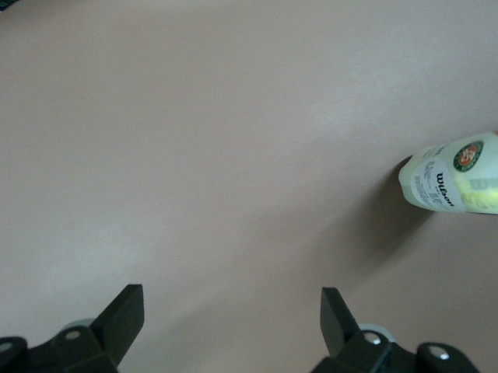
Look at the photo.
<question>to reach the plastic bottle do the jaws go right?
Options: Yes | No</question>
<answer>Yes</answer>
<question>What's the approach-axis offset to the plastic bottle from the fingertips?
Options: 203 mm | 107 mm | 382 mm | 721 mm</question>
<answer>107 mm</answer>
